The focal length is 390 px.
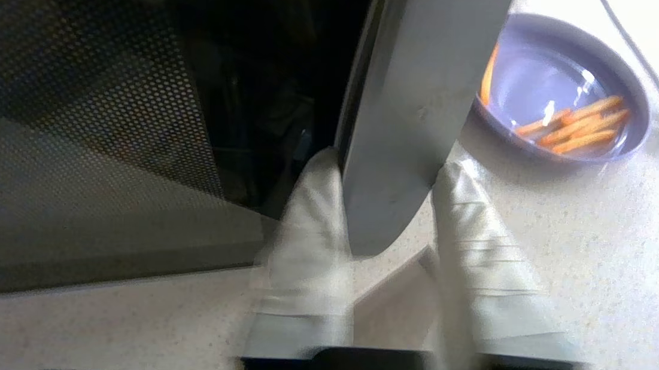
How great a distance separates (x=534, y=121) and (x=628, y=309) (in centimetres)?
19.0

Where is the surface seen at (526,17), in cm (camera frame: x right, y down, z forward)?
(21.5, -18.3, 40.7)

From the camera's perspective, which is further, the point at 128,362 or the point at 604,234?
the point at 604,234

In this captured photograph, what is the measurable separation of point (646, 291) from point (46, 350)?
431mm

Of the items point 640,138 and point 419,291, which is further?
point 640,138

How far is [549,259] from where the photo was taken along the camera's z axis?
0.306 metres

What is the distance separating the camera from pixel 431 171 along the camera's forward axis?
12.1 centimetres

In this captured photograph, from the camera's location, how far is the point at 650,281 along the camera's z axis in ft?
1.004

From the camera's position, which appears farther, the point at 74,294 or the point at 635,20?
the point at 635,20

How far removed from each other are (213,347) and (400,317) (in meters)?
0.119

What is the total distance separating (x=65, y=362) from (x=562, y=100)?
1.566 feet

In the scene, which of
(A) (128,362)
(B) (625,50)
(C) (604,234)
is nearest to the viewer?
(A) (128,362)

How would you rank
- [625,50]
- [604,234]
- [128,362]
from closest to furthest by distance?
[128,362] → [604,234] → [625,50]

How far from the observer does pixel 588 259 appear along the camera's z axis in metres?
0.310

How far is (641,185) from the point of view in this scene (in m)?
0.356

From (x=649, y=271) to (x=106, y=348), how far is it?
0.413 metres

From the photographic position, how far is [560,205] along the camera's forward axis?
0.334 meters

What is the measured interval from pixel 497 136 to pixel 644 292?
0.179 m

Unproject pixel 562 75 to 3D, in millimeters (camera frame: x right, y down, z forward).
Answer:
(262, -124, 416)

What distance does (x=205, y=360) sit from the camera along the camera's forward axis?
0.230 meters

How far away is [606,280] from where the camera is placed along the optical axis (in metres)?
0.302

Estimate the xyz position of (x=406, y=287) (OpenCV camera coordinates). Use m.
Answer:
(0.053, 0.071, 0.263)

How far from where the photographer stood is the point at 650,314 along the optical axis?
0.952 ft
